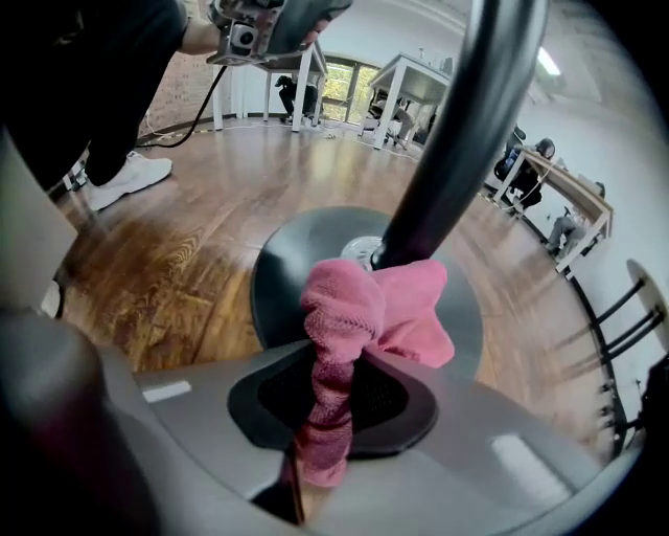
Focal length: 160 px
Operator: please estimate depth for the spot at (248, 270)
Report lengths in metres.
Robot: 0.16
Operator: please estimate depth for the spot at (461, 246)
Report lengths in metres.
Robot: 0.30
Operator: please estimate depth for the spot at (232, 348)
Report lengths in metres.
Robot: 0.11
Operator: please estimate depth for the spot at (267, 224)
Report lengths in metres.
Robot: 0.22
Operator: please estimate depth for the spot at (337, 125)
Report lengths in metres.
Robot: 2.33
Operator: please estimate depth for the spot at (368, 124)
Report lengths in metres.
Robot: 1.87
